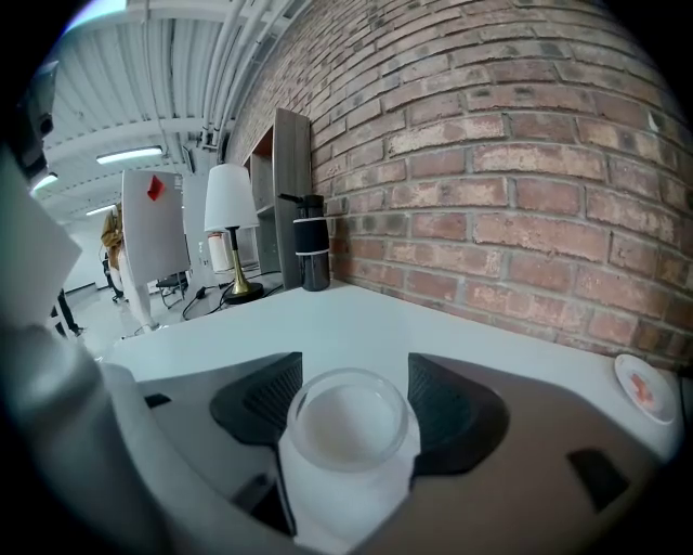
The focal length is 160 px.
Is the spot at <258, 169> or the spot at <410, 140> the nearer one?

Should be the spot at <410, 140>.

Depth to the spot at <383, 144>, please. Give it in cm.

I'd say 30.7cm.

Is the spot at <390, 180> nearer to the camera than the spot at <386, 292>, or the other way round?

The spot at <390, 180> is in front.

